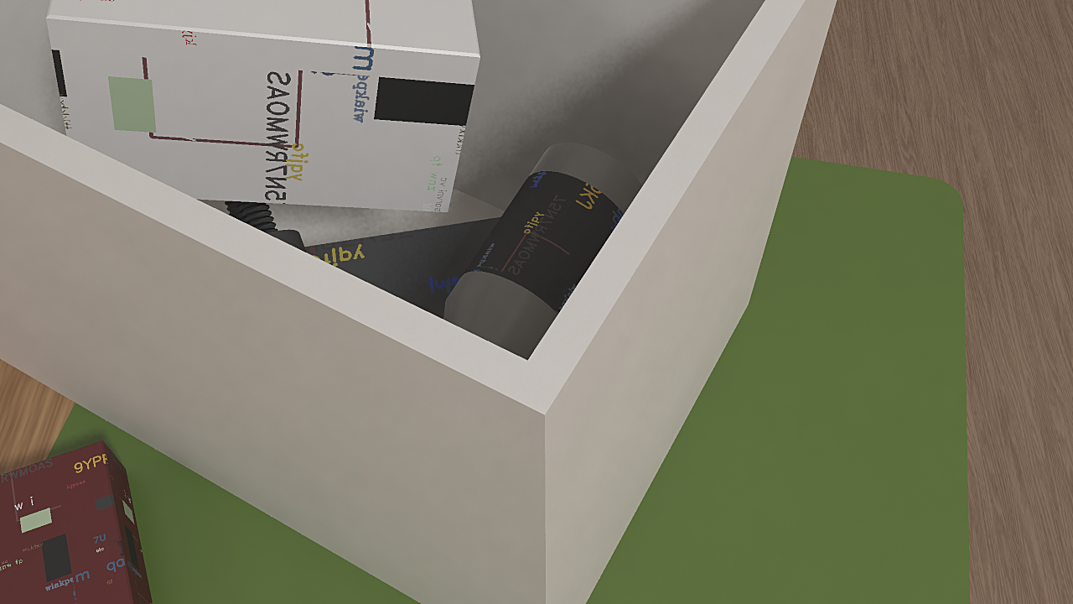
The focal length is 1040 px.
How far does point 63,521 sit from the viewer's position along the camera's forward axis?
411 millimetres

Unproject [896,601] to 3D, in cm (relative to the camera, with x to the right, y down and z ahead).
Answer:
(14.6, 12.1, 42.0)

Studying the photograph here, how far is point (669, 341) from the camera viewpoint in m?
0.332

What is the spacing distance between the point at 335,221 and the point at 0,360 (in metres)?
0.170

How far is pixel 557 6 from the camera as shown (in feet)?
1.320

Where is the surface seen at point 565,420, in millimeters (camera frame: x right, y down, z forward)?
(7, 28, 243)

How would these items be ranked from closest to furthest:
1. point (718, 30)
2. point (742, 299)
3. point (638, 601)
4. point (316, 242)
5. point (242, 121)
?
point (242, 121) < point (718, 30) < point (638, 601) < point (742, 299) < point (316, 242)

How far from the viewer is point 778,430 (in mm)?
463

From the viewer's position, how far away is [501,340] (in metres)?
0.355

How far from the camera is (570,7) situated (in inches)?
15.72

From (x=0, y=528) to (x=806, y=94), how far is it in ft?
1.158

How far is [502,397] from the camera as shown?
227 millimetres

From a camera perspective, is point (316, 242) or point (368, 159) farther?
point (316, 242)

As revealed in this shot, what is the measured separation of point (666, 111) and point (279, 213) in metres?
0.219

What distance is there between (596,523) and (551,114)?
0.612 feet

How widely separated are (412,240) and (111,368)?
0.125 m

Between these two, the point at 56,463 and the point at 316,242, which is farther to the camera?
the point at 316,242

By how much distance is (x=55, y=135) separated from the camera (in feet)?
0.881

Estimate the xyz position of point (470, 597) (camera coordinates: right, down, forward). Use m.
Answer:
(-0.024, 0.106, 0.373)

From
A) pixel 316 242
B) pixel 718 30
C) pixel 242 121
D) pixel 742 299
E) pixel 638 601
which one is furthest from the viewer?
pixel 316 242

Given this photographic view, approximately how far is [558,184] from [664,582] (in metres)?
0.171

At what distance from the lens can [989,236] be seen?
5.436 feet
